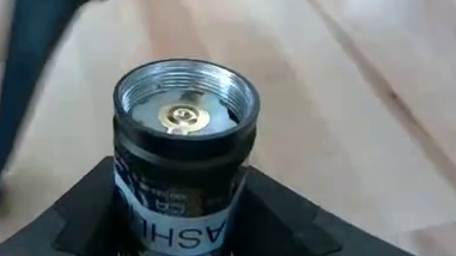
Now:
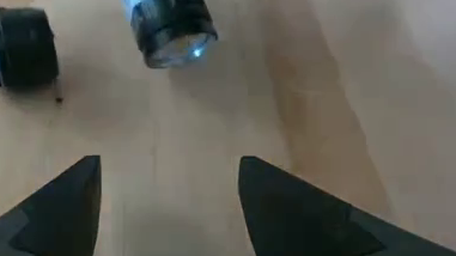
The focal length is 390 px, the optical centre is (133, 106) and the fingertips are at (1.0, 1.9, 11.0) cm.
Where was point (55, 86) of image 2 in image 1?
[1, 202]
